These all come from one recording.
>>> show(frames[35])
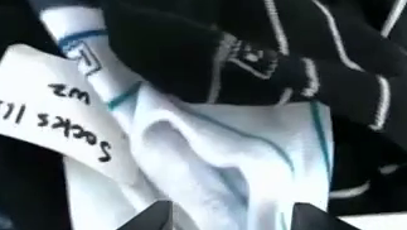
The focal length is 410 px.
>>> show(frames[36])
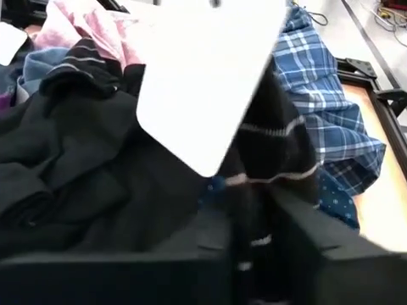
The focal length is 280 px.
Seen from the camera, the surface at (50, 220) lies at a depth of 8.3 in.
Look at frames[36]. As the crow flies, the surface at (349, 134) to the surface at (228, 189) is 11.6 in.
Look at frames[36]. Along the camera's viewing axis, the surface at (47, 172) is 8.7 in out.
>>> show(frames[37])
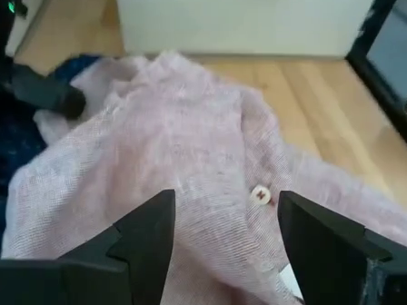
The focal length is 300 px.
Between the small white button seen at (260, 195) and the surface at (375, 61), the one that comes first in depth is the small white button seen at (260, 195).
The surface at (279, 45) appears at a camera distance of 14.1 in.
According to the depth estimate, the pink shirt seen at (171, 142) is 7.0 in from the camera.
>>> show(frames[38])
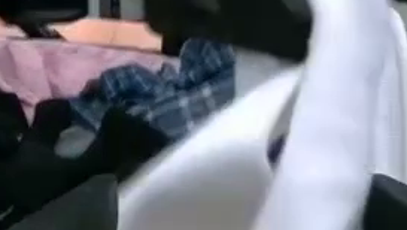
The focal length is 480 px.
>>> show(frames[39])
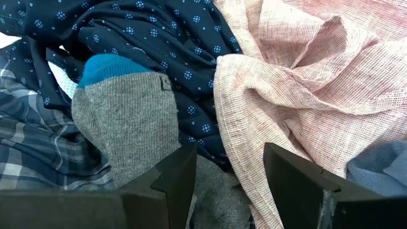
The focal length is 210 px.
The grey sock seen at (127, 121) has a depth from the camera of 3.7 in.
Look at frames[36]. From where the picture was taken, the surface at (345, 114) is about 13.3 in away.
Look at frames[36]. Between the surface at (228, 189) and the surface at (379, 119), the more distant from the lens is the surface at (379, 119).
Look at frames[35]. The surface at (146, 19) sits 4.3 in from the camera.
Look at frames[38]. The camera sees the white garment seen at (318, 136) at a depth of 3.9 in.
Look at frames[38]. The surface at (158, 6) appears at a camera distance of 6.0 in.
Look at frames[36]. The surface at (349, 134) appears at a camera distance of 12.7 in.
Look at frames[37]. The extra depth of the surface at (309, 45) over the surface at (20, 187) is 8.9 in.
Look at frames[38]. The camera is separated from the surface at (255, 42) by 4.6 in.
